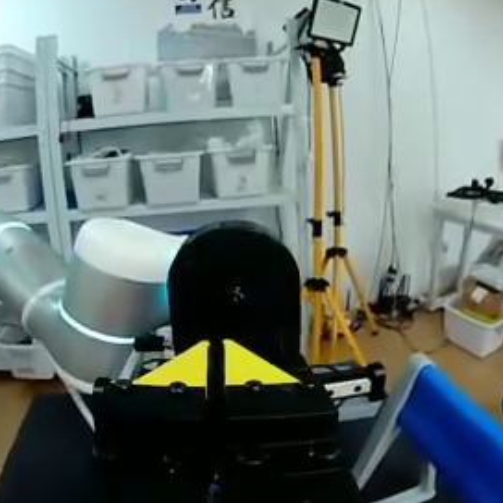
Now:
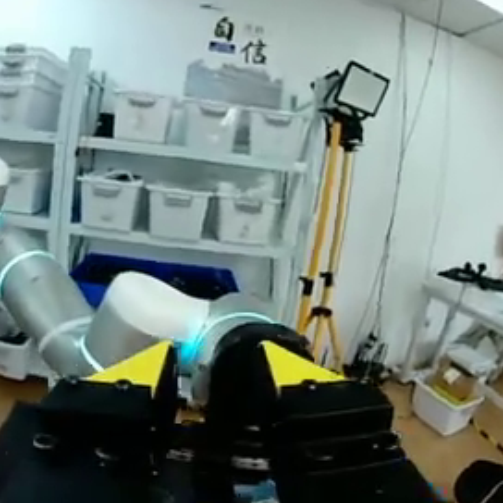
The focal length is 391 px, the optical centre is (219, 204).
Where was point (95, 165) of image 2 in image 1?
[82, 148]
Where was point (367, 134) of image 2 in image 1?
[348, 65]
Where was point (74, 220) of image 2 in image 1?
[71, 207]
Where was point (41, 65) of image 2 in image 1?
[10, 62]
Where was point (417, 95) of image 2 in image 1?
[392, 22]
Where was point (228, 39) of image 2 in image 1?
[192, 0]
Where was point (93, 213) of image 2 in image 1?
[87, 196]
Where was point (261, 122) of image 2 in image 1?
[239, 72]
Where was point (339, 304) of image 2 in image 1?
[352, 241]
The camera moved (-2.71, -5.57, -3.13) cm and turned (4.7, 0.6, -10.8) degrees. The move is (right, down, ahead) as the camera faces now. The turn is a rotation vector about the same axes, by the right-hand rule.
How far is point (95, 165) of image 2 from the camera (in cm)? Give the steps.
Match in image 1: (82, 148)
Lens distortion: too large to triangulate
Depth by eye ≈ 215.2 cm
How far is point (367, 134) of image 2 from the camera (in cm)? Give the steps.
Match in image 1: (348, 65)
Lens distortion: too large to triangulate
Depth by eye ≈ 244.4 cm
